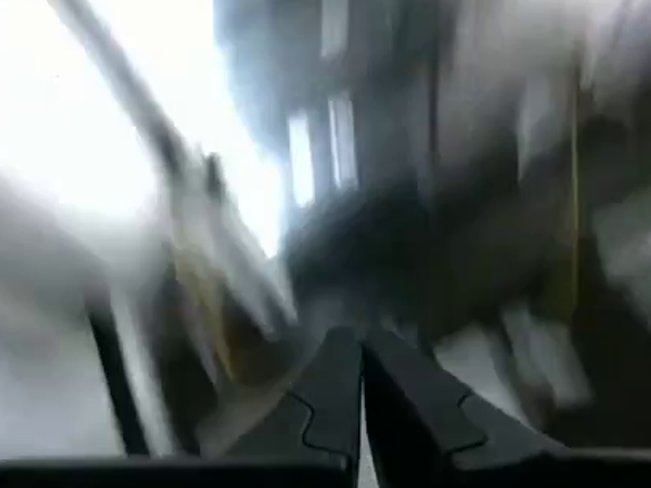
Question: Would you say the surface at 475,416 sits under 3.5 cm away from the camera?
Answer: nope

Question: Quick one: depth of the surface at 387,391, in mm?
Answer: Looks like 79 mm.

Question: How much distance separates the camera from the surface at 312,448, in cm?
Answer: Around 5.7 cm.

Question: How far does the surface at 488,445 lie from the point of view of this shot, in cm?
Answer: 5.9 cm, roughly.

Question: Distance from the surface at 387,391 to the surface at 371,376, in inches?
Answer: Best guess: 0.3 in.

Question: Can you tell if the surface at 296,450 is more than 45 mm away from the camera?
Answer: yep

